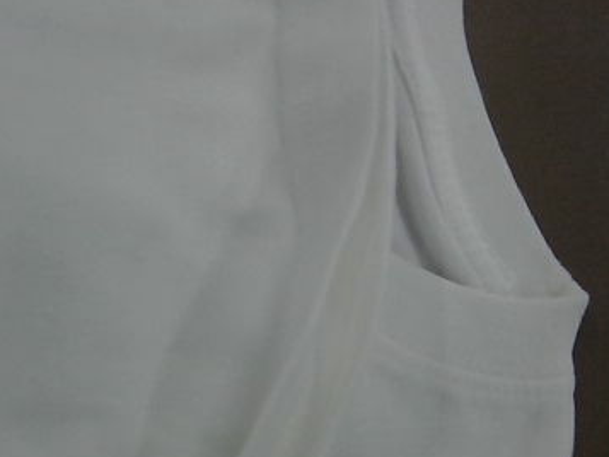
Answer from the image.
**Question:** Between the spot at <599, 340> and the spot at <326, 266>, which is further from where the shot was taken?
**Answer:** the spot at <599, 340>

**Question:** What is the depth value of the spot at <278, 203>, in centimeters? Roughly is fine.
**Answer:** about 18 cm

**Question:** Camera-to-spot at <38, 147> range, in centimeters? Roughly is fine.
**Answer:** about 16 cm

